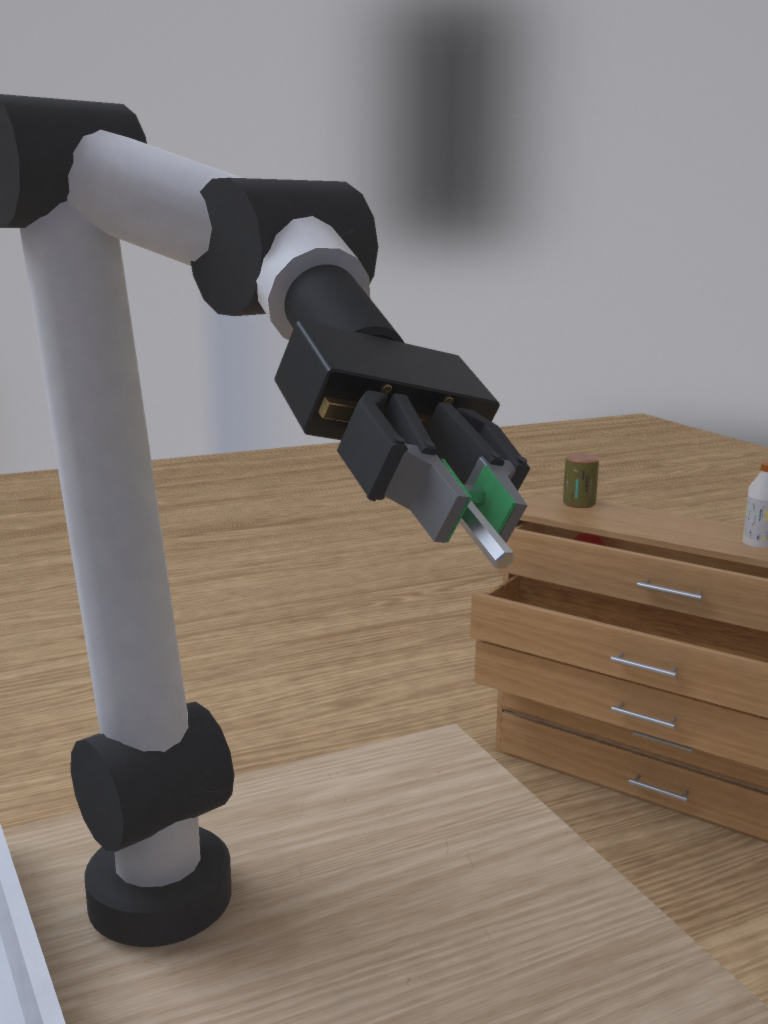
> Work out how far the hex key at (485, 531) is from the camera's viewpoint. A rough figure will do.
40 cm
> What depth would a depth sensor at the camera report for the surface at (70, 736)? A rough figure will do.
242 cm
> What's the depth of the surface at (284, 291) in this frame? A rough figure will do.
54 cm
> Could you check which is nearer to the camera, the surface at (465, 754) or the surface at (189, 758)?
the surface at (189, 758)
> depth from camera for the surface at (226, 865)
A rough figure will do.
72 cm
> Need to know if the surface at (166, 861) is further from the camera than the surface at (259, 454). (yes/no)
no
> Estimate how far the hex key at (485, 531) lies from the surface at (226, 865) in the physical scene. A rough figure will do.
43 cm
